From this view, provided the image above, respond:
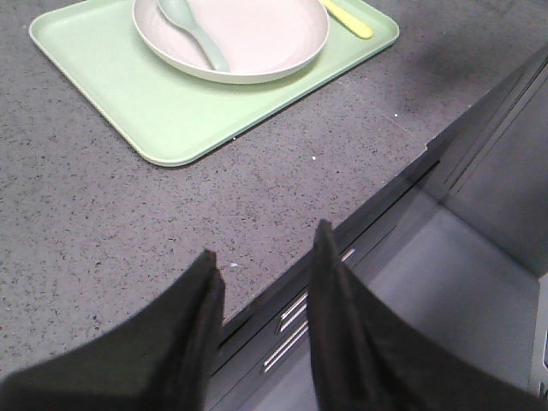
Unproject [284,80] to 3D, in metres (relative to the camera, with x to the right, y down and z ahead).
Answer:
(0.011, -0.117, 0.467)

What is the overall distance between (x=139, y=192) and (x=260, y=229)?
110mm

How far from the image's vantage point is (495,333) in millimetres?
1108

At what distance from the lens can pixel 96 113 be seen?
41.0cm

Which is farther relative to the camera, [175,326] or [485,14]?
[485,14]

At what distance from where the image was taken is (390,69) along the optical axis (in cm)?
50.8

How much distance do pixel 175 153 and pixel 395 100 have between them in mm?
253

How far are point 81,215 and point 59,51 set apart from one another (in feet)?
0.70

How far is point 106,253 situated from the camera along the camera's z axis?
0.33m

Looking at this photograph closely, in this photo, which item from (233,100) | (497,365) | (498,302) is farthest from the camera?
(498,302)

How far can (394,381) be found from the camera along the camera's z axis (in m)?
0.07

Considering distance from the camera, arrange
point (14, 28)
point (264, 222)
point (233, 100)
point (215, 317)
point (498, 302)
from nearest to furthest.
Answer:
point (215, 317), point (264, 222), point (233, 100), point (14, 28), point (498, 302)

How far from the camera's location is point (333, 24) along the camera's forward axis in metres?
0.55

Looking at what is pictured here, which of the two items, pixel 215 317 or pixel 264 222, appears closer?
pixel 215 317

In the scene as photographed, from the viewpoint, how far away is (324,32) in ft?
1.60

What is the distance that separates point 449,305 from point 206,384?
116.9 centimetres

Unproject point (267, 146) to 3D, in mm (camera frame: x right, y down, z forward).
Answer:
(-7, -39, 411)

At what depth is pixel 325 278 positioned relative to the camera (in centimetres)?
11.2

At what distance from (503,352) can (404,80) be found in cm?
90.6

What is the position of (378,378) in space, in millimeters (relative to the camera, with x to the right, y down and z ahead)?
(18, 33, 72)

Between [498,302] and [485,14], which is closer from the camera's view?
[485,14]

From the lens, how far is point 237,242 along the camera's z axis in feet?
1.14

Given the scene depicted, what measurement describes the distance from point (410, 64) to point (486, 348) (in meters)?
0.88
